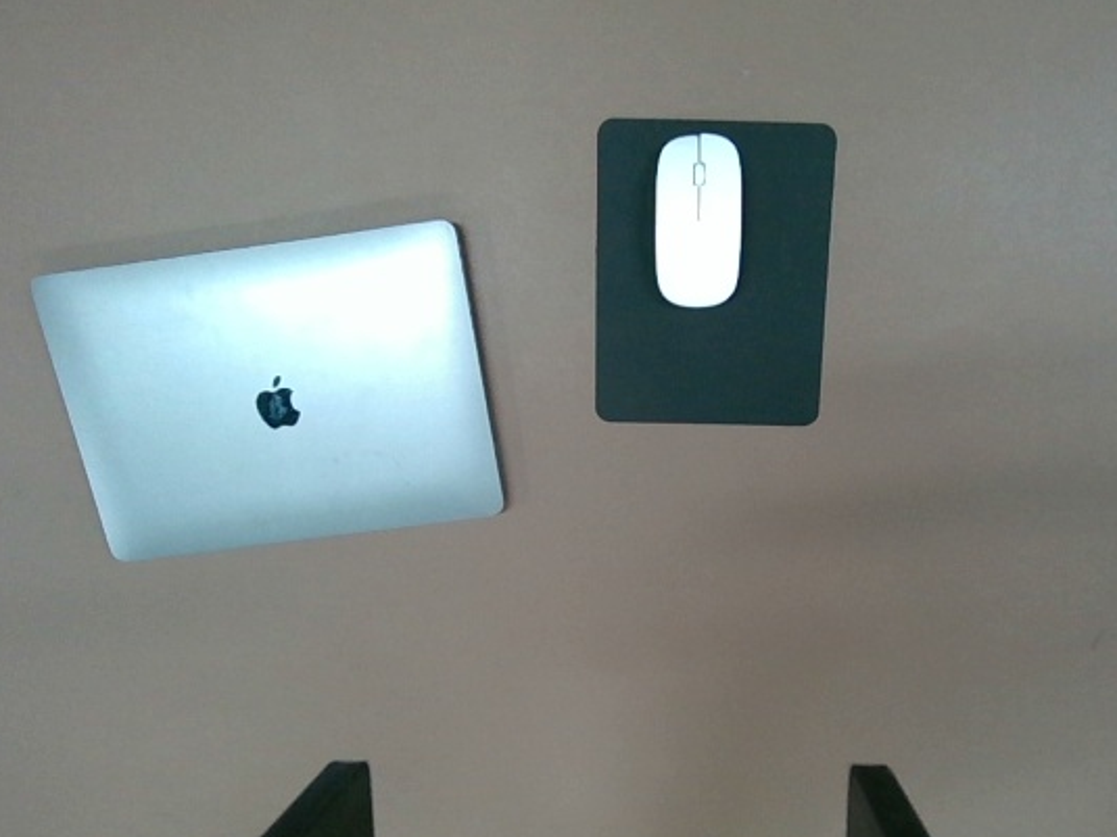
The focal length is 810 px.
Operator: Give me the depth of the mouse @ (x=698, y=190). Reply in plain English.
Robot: That's 54.1cm.
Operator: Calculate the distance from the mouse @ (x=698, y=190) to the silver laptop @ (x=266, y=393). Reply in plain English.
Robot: Roughly 34.0cm.
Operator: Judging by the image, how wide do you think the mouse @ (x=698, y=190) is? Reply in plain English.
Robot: Probably around 5.7cm.
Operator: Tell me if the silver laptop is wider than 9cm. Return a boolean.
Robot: True
